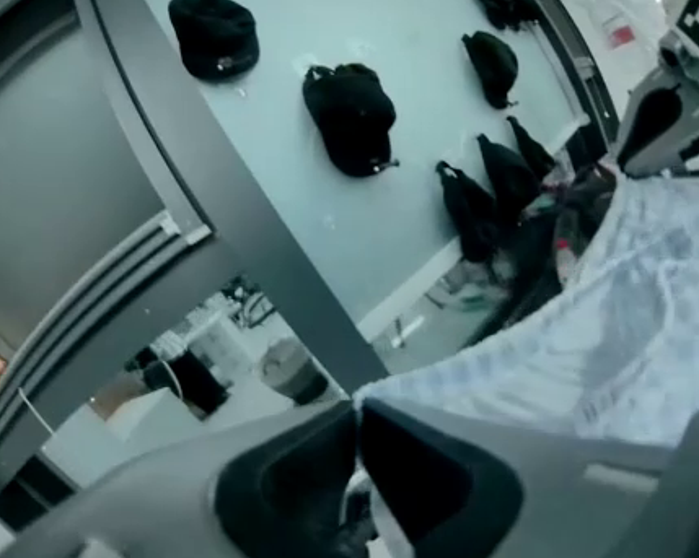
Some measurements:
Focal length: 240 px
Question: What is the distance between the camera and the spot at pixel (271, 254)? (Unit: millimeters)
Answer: approx. 307 mm

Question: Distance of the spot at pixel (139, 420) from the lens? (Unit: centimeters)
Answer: approx. 44.4 cm

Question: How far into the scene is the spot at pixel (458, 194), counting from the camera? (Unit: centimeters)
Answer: approx. 50.2 cm

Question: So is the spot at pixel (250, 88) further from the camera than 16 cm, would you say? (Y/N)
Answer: Y

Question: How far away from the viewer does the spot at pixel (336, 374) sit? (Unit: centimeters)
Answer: approx. 35.1 cm

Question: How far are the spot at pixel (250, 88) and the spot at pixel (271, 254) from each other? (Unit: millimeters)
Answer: approx. 338 mm

